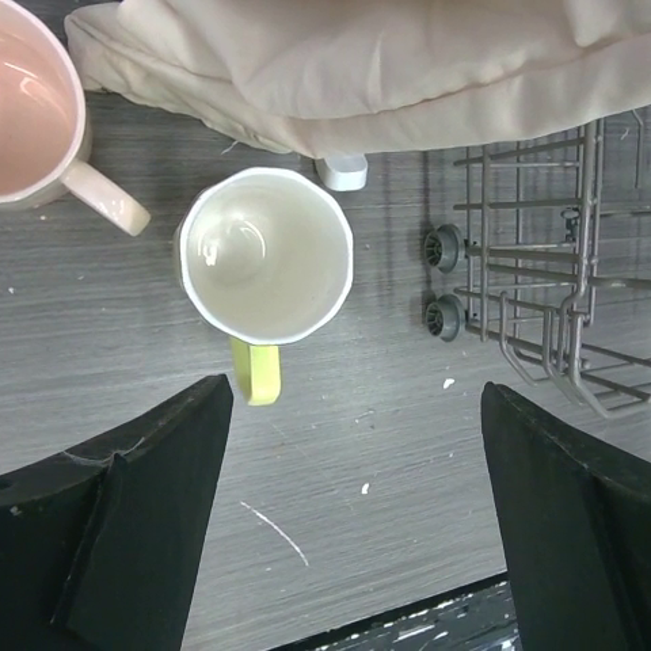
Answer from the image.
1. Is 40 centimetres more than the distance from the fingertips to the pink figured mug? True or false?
True
